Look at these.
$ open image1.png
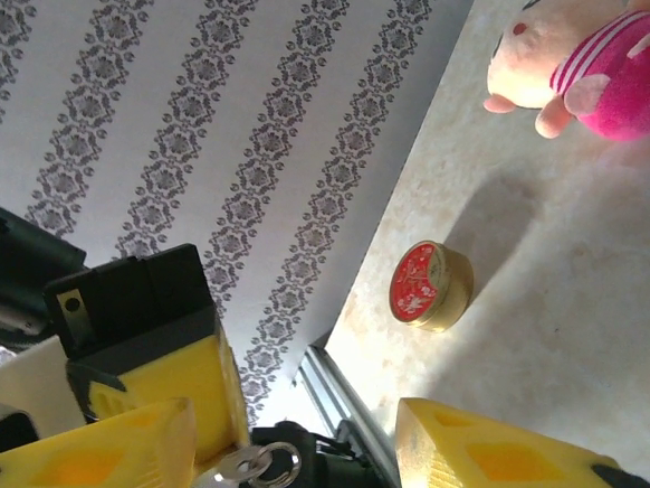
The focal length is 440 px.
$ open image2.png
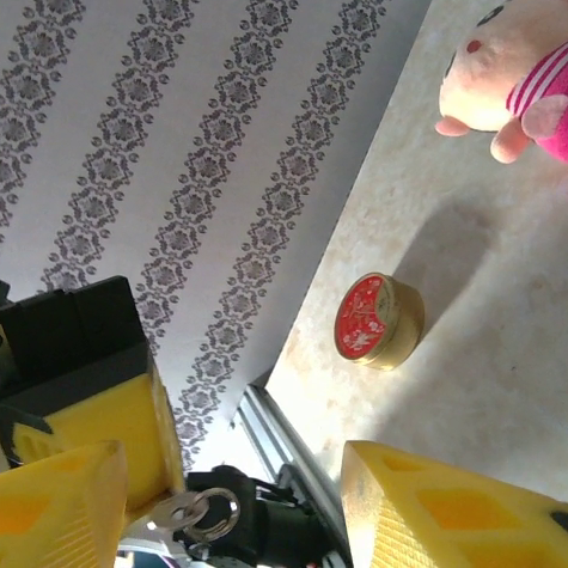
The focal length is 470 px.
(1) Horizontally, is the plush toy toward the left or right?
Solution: right
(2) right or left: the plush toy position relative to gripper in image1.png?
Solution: right
